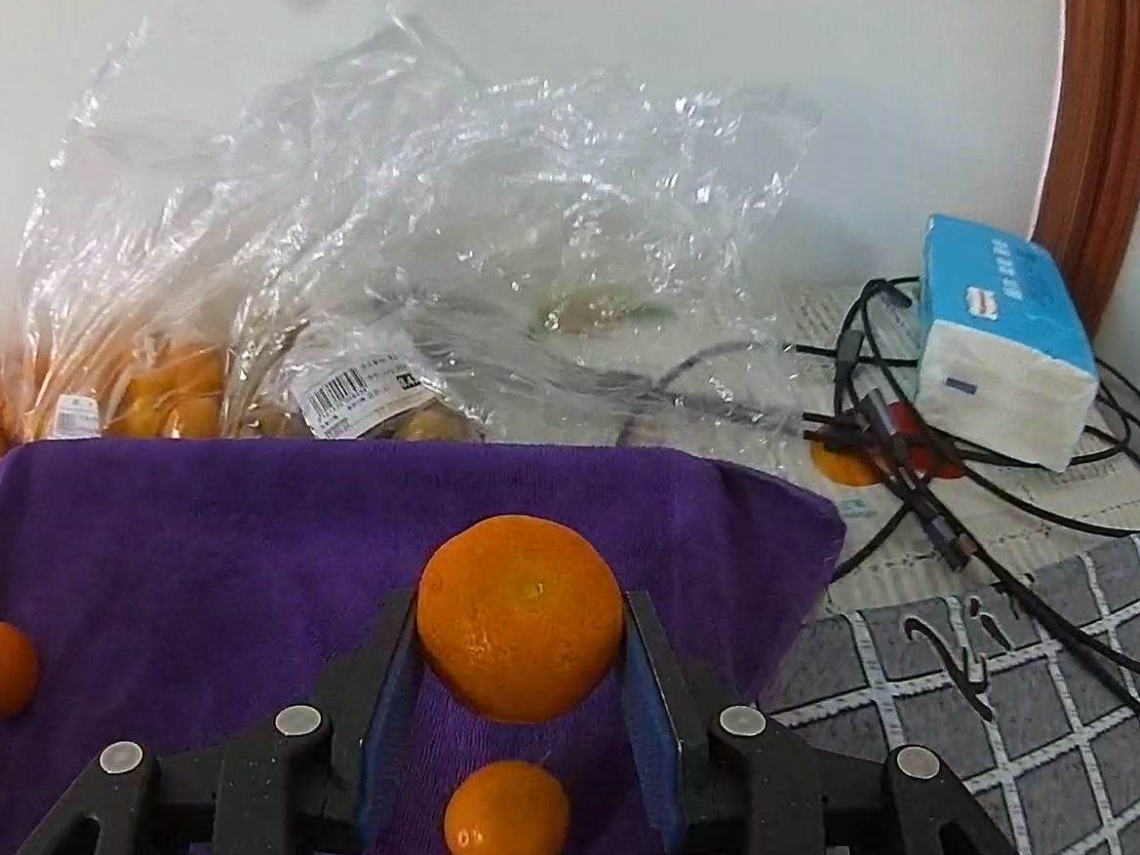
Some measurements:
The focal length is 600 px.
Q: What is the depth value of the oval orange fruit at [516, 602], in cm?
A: 9.9 cm.
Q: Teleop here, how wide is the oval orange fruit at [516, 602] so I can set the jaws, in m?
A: 0.036 m.
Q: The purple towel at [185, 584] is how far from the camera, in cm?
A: 21.2 cm.
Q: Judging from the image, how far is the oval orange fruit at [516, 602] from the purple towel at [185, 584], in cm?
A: 17.7 cm.
